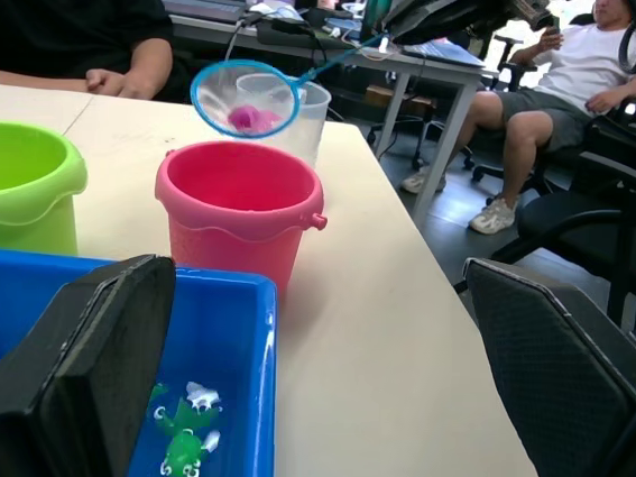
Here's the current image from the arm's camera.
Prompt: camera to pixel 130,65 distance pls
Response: That's 96.2 centimetres.

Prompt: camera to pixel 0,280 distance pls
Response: That's 21.0 centimetres.

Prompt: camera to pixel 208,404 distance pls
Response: That's 21.8 centimetres.

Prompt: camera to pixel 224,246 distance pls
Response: That's 25.8 centimetres.

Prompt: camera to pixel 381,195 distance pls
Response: That's 50.0 centimetres.

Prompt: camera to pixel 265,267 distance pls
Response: That's 27.9 centimetres.

